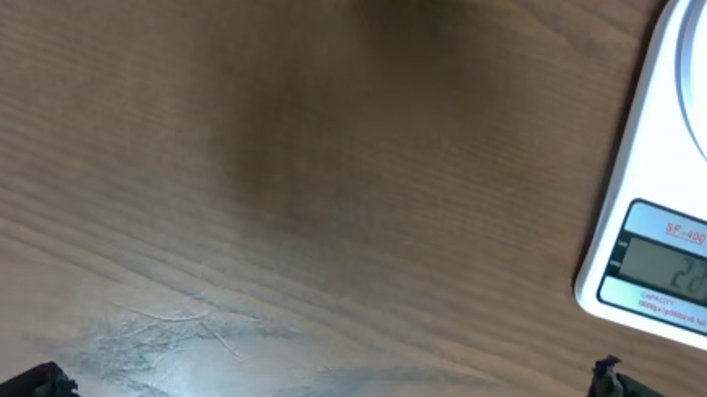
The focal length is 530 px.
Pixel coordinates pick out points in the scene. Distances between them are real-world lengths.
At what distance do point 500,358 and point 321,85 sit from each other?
0.17m

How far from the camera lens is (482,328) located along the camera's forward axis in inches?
10.64

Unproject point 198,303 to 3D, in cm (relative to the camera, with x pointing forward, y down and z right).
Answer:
(25.0, 5.1, -7.5)

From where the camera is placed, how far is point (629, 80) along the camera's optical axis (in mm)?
289

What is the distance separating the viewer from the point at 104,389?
0.792 ft

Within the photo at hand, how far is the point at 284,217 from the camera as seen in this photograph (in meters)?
0.26

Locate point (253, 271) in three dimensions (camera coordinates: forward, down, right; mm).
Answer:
(254, 36, -49)

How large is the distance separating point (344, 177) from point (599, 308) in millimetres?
143

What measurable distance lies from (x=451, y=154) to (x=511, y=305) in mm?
84

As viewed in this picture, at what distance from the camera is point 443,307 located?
26.8cm

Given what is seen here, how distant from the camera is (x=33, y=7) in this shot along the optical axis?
9.66 inches

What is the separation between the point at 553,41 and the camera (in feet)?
0.93

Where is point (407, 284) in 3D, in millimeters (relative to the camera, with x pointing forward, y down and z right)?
(266, 43, 27)

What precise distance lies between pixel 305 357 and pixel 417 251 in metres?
0.08

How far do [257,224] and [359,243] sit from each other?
51 mm

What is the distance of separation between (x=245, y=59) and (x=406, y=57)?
0.264ft

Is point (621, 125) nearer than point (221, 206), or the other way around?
point (221, 206)

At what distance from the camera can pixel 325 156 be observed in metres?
0.26

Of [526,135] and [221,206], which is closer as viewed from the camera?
[221,206]

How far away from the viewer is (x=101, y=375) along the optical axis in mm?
241
